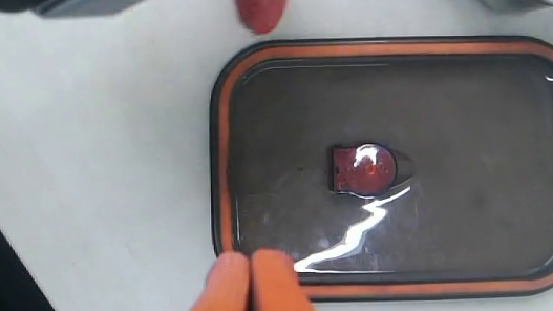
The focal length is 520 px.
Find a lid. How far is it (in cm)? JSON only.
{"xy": [411, 168], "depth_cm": 31.6}
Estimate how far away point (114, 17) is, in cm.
30.7
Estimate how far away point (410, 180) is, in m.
0.316
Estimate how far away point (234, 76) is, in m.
0.301
